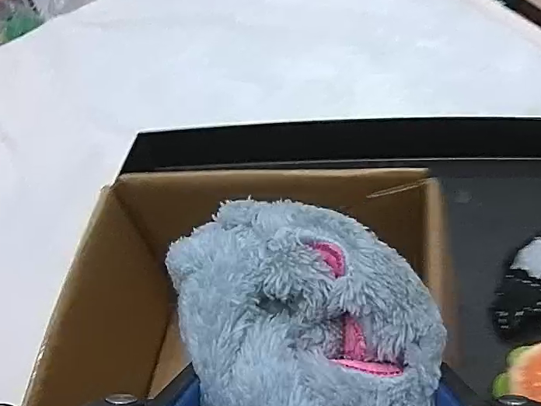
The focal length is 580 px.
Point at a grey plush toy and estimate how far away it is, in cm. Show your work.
Position in the image: (314, 337)
Edge pixels: (198, 377), (442, 325)
Size in pixels = sqrt((442 - 198)**2 + (377 - 325)**2) = 249 px
Real size ~ 5.8 cm
Distance from the camera = focal length * real size / size in pixels = 580 * 5.8 / 249 = 13.5 cm
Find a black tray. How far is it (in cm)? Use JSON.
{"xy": [508, 175], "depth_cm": 34.0}
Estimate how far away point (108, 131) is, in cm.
43.8
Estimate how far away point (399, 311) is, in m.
0.131
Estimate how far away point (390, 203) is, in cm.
23.6
